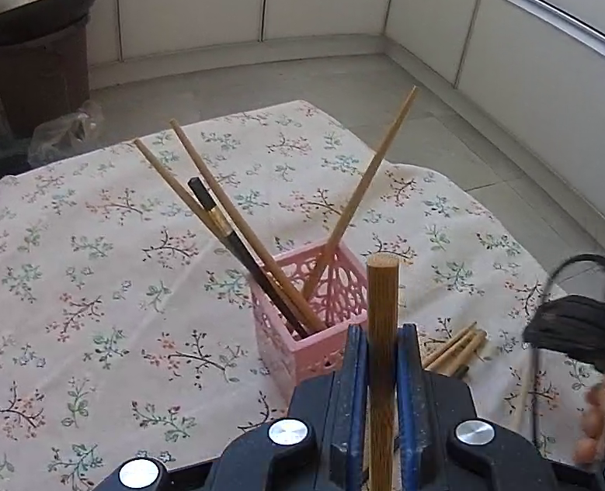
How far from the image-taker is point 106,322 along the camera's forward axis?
39.8 cm

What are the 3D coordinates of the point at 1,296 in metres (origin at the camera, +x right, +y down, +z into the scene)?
(-0.300, 0.052, 0.402)

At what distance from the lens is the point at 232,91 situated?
1.240 meters

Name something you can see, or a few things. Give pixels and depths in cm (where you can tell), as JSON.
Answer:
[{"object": "brown wooden chopstick", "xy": [383, 399], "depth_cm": 11.0}, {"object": "pink perforated holder", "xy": [307, 328]}, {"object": "floral cloth", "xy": [105, 275], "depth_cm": 43.0}]

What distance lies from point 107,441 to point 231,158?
0.354 m

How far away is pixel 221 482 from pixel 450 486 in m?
0.035

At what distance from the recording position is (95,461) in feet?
1.016

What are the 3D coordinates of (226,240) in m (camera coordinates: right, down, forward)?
(-0.048, -0.003, 0.297)

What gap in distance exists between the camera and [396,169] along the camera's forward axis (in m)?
0.571

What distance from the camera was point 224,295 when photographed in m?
0.429

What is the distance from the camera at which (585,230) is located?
912 millimetres

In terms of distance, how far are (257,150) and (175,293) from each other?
0.231 meters

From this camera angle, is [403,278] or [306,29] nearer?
[403,278]

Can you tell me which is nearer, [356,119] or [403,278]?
[403,278]

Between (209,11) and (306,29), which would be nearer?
(209,11)

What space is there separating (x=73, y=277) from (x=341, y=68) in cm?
115.0

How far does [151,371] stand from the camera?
369 mm

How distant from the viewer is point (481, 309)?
0.428m
